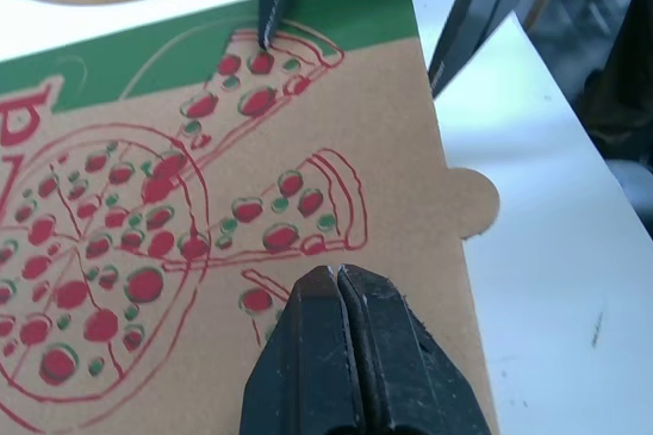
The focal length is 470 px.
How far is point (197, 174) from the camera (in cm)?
13.8
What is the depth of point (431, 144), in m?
0.120
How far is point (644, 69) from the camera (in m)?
0.838
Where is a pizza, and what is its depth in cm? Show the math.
Location: (78, 312)
Opposite edges: (25, 423), (152, 130)
Size in the image = sqrt((152 - 25)^2 + (423 - 130)^2) = 319 px
Real size ≈ 9.1 cm
Depth = focal length * real size / size in the image = 470 * 9.1 / 319 = 13.4 cm
